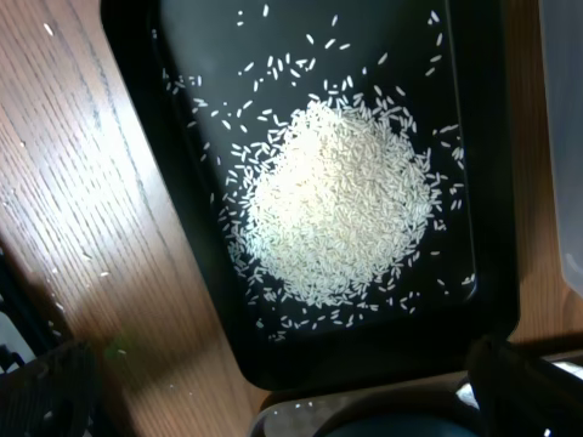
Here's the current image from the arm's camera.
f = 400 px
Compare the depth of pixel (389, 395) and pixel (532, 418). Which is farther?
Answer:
pixel (389, 395)
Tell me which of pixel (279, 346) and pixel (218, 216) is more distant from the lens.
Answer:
pixel (279, 346)
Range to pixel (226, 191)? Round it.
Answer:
26 cm
